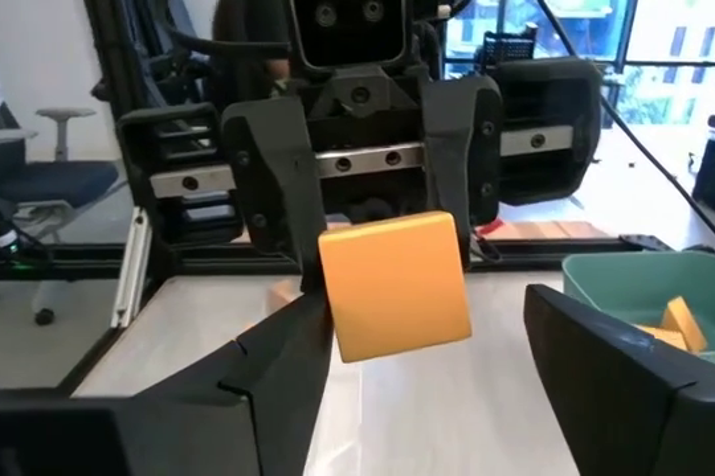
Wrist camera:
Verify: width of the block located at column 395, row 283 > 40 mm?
No
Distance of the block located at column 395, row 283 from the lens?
Depth: 9.3 cm.
